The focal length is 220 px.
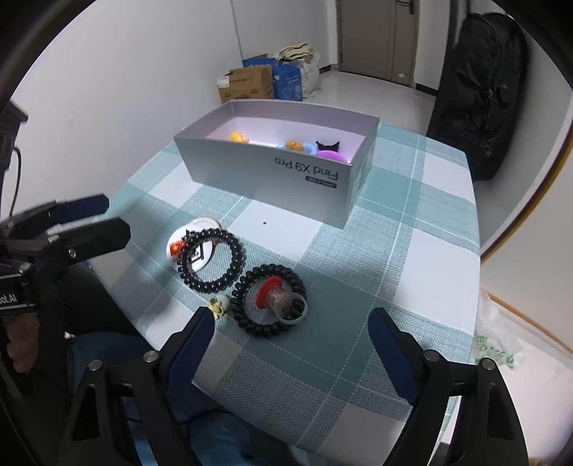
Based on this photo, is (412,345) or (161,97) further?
(161,97)

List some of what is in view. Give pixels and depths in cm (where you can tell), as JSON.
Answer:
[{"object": "box", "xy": [286, 171], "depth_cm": 15.3}, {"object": "ring", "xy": [281, 300]}]

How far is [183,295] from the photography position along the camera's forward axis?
152 mm

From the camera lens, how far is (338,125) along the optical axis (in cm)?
19.6

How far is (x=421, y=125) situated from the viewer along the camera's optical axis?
1.088 m

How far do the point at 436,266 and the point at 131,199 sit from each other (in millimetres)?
344

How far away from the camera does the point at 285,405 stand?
0.349 feet

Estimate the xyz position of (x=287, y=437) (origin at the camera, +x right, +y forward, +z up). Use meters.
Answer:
(-0.003, 0.095, -0.111)

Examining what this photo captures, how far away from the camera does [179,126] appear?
35.35 inches

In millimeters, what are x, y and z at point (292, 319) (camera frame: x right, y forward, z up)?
(-1, 130, -43)

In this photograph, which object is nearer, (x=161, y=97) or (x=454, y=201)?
(x=454, y=201)

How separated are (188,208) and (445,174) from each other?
0.294 metres

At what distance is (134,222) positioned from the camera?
8.02 inches

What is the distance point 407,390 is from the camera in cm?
6.1

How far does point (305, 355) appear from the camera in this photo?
0.124 metres

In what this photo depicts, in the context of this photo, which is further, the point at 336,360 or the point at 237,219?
the point at 237,219

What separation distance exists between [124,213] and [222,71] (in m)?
1.188

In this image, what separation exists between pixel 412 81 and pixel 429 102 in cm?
42.8
